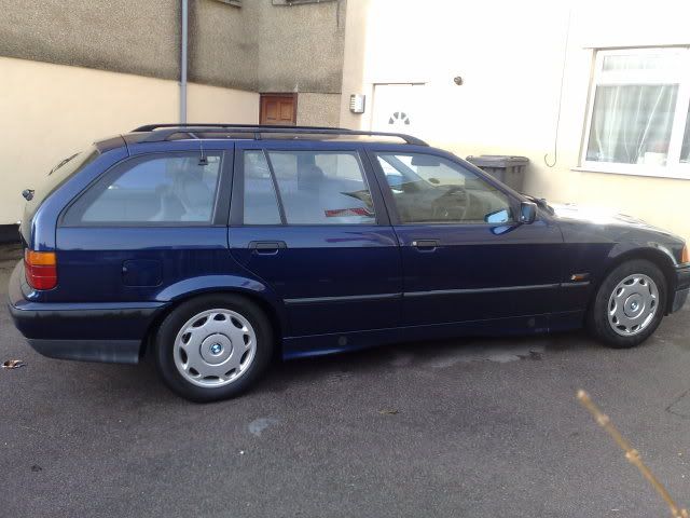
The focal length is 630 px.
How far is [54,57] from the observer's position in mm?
8094

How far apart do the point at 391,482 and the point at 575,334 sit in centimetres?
281

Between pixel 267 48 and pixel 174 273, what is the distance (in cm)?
831

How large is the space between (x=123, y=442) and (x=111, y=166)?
1.53 metres

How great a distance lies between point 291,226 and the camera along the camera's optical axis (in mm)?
3857

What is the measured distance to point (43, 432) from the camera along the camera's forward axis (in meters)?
3.46

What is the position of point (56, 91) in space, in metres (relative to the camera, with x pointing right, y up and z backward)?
(-3.77, 2.19, -8.22)

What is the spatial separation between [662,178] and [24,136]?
7856mm

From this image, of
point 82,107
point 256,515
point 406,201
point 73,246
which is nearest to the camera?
point 256,515

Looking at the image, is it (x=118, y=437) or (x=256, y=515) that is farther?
(x=118, y=437)

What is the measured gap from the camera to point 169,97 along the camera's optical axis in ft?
31.6

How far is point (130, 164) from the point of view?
11.9 feet

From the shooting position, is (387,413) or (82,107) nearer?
(387,413)

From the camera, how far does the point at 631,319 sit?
480 centimetres

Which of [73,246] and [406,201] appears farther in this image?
[406,201]

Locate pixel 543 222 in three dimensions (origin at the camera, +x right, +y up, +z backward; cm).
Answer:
(141, 26, -445)

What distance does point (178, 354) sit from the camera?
3693mm

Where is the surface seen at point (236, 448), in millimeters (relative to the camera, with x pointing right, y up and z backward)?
(-575, -1005, -3334)

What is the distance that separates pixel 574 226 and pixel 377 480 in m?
2.49

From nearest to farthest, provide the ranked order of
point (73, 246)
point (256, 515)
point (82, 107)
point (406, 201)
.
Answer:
point (256, 515) < point (73, 246) < point (406, 201) < point (82, 107)

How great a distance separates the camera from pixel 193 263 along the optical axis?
3615 millimetres

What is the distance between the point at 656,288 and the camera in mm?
4820

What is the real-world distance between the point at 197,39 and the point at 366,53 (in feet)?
8.73
